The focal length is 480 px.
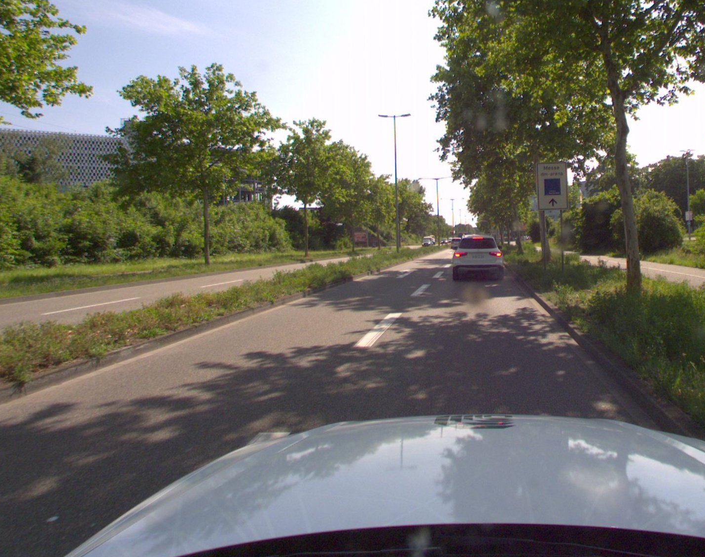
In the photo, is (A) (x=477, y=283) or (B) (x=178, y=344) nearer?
(B) (x=178, y=344)

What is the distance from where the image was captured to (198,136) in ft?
81.4

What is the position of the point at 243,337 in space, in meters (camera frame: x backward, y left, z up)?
(-8.37, 1.60, -0.90)

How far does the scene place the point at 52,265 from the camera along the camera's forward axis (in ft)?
109

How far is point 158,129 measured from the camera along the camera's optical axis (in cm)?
2564

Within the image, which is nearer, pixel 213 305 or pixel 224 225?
pixel 213 305

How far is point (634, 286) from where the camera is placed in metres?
9.41

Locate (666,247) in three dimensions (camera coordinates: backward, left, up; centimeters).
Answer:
(-2520, -1874, 168)

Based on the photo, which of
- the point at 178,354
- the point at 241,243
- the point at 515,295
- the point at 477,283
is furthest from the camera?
the point at 241,243

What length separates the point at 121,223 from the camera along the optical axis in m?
40.8

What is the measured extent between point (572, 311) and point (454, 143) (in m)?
17.2

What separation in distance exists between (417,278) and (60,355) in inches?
524

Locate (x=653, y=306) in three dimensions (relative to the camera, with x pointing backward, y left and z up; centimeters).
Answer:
(-607, -426, -44)

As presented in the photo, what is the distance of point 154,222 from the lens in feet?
159

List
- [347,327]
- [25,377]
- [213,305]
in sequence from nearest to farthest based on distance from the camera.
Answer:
[25,377] → [347,327] → [213,305]

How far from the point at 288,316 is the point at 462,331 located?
411 centimetres

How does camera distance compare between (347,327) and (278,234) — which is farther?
(278,234)

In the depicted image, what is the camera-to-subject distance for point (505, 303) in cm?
1049

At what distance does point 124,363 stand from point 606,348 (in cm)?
609

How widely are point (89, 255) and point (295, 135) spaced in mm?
16894

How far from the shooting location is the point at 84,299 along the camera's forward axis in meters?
16.0

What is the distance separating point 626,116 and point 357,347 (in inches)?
310

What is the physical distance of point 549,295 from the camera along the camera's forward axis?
9.74m
